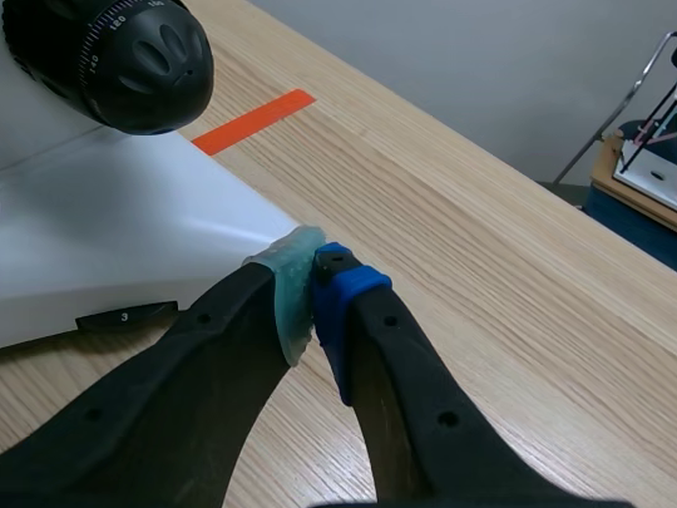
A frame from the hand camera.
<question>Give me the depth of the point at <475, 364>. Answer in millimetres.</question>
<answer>~262 millimetres</answer>
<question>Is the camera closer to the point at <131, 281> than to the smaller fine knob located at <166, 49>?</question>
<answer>No</answer>
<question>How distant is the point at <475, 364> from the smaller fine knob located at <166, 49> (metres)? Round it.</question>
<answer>~0.21 metres</answer>
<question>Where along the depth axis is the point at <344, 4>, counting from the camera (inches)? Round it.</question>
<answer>~42 inches</answer>
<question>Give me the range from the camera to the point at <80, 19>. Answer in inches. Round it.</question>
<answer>~6 inches</answer>
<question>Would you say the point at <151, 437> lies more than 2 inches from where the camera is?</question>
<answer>Yes</answer>
